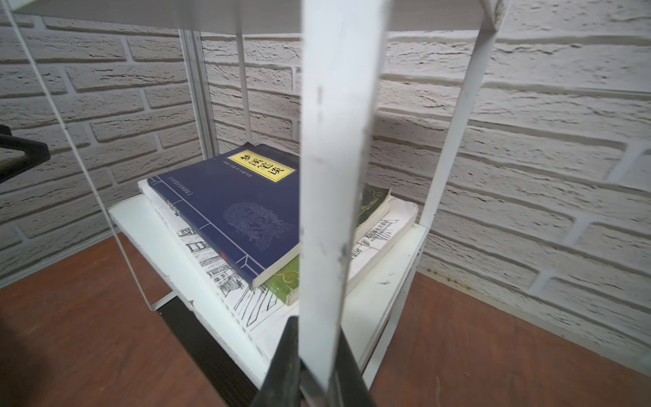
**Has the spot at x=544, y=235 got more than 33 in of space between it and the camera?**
nope

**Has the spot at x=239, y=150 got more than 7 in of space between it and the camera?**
yep

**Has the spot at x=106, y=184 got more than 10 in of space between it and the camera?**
yep

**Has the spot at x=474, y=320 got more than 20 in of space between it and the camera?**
nope

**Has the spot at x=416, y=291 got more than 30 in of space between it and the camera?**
nope

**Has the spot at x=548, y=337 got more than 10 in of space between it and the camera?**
yep

